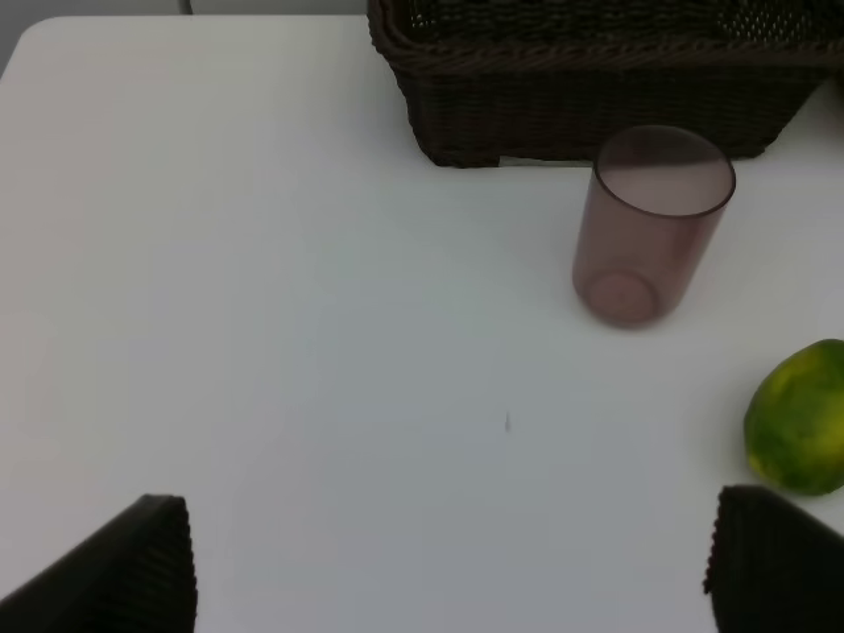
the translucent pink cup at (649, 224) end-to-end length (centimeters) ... 10.8
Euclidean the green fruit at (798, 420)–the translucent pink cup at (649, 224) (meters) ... 0.107
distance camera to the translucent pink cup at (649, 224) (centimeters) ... 37.2
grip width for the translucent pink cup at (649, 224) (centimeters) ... 6.3
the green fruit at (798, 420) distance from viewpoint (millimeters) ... 346
